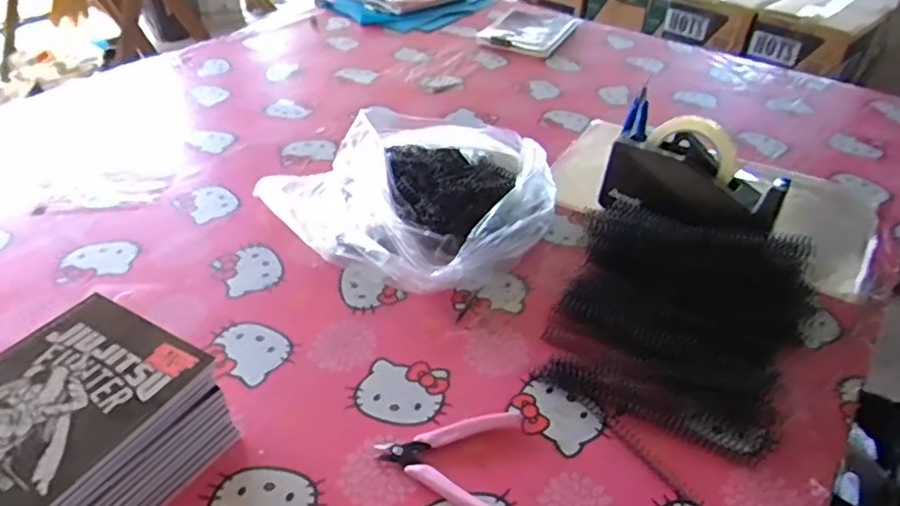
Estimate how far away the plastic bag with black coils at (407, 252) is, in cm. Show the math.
Endpoints: (258, 182), (547, 231)
Physical size ≈ 36.8 cm
Size in pixels = √((547 - 258)² + (231 - 182)²) = 293 px
Focal length ≈ 620 px
Distance from the camera = focal length × physical size / size in pixels = 620 × 36.8 / 293 = 77.9 cm
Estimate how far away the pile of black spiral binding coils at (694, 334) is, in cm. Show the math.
Endpoints: (574, 278), (799, 342)
Physical size ≈ 23.4 cm
Size in pixels = √((799 - 574)² + (342 - 278)²) = 234 px
Distance from the camera = focal length × physical size / size in pixels = 620 × 23.4 / 234 = 62.0 cm
